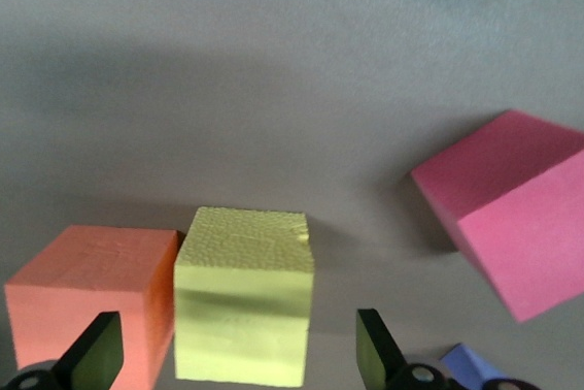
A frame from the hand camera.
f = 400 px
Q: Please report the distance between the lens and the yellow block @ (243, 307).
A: 16.7 centimeters.
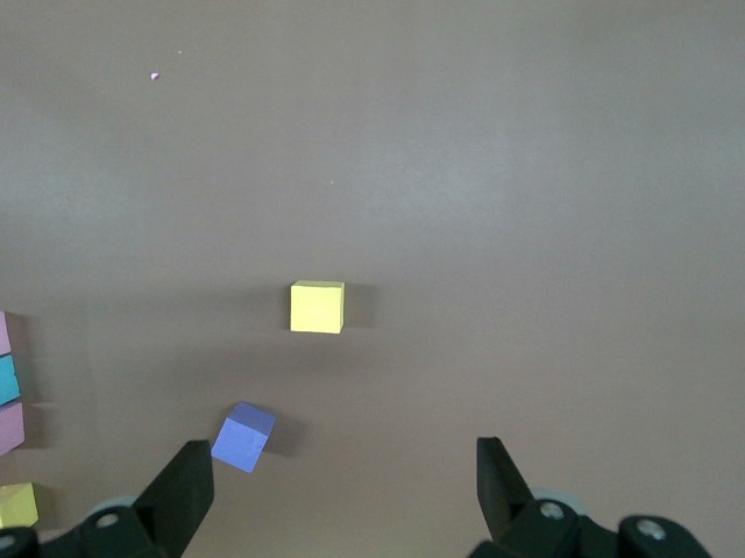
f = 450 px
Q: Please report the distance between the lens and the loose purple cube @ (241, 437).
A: 59.0 centimeters.
